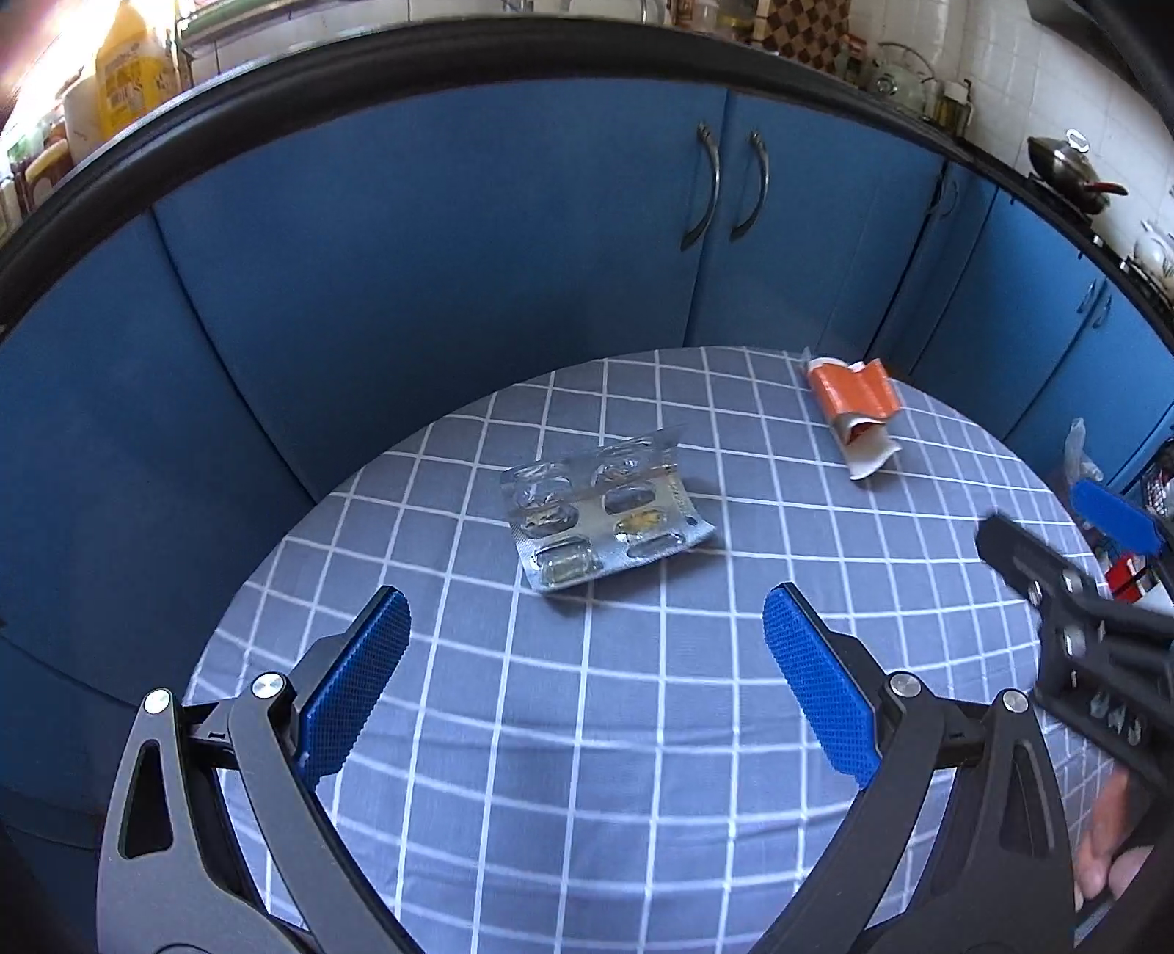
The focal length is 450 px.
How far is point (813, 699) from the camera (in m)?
0.080
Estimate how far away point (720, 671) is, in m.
0.144
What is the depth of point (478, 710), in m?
0.134
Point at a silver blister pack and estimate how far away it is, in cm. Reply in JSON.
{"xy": [602, 514], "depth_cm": 17.1}
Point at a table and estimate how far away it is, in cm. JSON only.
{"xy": [661, 771], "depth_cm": 12.3}
